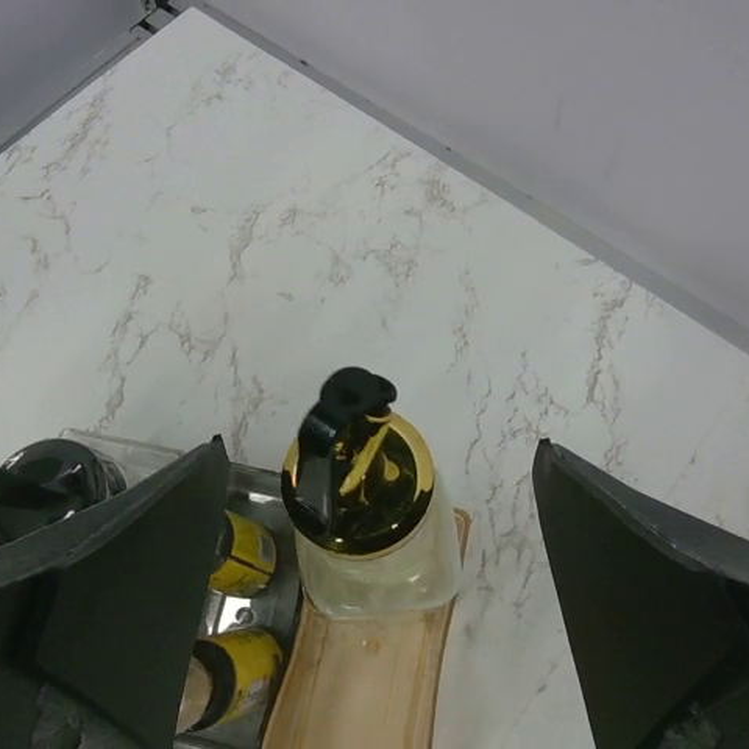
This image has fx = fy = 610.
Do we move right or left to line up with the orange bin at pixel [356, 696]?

The answer is left.

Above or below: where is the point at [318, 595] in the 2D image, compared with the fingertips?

The point at [318, 595] appears below the fingertips in the 2D image.

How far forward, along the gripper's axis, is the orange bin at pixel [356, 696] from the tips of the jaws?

Approx. 7 mm.

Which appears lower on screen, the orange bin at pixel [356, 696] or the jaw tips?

The orange bin at pixel [356, 696] is lower in the photo.

